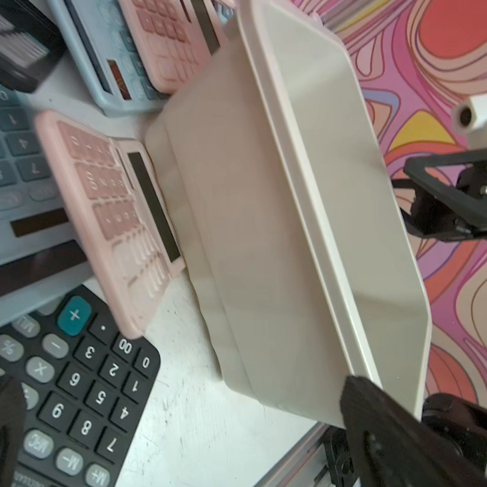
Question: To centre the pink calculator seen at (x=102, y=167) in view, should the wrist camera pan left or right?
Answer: left

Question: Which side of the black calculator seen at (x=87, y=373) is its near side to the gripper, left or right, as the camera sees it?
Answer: right

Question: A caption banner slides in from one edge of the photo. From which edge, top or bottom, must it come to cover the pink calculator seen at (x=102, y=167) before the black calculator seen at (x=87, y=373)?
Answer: top

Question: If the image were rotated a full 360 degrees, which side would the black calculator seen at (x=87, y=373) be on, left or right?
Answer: left

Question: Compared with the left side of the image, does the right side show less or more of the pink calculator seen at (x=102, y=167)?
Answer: less

